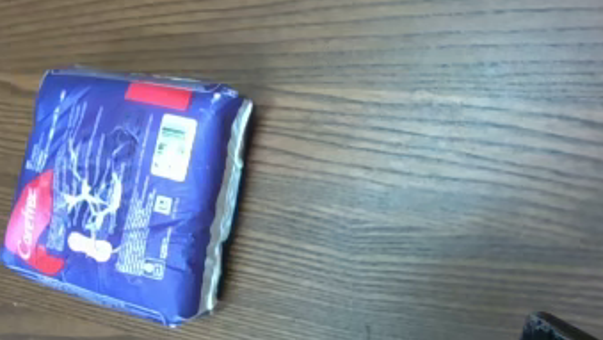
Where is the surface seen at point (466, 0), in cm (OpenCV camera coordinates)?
(8.8, -9.2, 31.8)

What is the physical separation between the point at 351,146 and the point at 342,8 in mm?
81

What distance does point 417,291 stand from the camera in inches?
12.63

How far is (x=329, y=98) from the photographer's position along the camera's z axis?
336mm

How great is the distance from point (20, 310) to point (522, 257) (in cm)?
32.0

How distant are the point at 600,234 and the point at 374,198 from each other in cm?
10.9

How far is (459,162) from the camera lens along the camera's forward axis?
1.040ft

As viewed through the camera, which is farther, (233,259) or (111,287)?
(233,259)

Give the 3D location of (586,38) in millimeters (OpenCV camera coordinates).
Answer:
(142, -67, 303)

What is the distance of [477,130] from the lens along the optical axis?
31.5cm

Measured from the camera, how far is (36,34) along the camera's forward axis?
1.284 feet

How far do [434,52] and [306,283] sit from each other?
0.147 metres

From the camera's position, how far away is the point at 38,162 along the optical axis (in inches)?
12.32

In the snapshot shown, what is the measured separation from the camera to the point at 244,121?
0.321 meters

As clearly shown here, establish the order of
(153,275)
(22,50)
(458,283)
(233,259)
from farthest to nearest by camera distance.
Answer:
(22,50) > (233,259) > (458,283) > (153,275)

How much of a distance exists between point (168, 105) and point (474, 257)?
17.8 cm

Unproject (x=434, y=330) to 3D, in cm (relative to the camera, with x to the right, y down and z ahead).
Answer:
(6.8, 8.3, 31.8)

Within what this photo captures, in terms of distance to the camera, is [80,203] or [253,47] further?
[253,47]

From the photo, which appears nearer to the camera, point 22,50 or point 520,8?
point 520,8

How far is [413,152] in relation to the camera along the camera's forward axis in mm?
323

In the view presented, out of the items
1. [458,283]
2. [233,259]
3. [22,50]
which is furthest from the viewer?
[22,50]

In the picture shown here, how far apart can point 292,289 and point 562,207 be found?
147 mm

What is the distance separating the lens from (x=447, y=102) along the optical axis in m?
0.319
